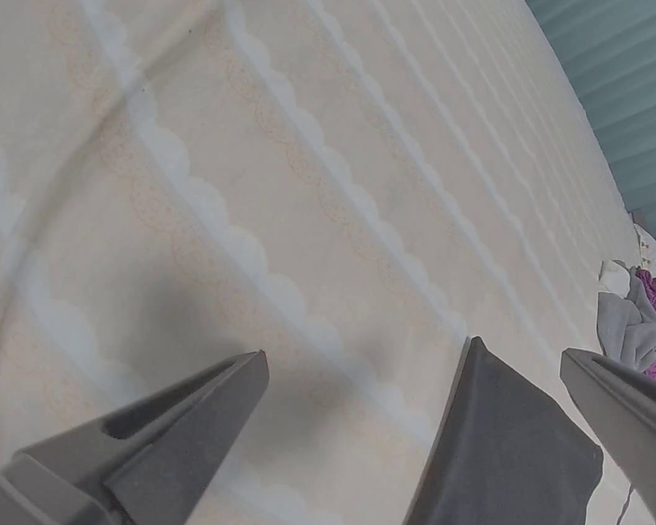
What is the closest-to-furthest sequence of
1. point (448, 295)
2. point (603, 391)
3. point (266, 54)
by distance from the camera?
point (603, 391) → point (266, 54) → point (448, 295)

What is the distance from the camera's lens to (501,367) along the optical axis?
0.756 feet

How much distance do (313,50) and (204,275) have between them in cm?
16.1

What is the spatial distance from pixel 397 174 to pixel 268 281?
121 mm

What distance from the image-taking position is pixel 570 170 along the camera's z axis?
19.75 inches

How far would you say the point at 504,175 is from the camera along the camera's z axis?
31.1cm

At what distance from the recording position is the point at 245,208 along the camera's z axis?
15.7 centimetres

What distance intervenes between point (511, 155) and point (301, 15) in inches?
11.46

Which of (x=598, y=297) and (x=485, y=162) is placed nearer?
(x=485, y=162)

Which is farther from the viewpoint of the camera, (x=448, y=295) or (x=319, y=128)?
(x=448, y=295)

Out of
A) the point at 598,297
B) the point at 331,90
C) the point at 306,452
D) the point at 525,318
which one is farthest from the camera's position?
the point at 598,297

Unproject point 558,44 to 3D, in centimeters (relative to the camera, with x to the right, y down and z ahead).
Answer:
(97.8, -94.9, 95.3)

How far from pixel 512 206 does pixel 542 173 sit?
15.5 centimetres

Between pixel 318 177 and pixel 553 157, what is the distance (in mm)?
486

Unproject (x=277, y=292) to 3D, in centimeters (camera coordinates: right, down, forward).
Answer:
(-2.4, 1.4, 16.0)

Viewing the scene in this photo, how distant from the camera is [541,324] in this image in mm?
301

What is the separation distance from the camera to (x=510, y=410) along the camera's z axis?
22.3 cm

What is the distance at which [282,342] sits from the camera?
0.514ft

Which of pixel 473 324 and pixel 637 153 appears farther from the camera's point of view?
pixel 637 153

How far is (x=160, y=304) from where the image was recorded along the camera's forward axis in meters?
0.13

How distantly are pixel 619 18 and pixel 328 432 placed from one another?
5.449ft

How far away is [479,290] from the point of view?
24.8cm

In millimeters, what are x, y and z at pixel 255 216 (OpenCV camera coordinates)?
(-36, -22, 159)
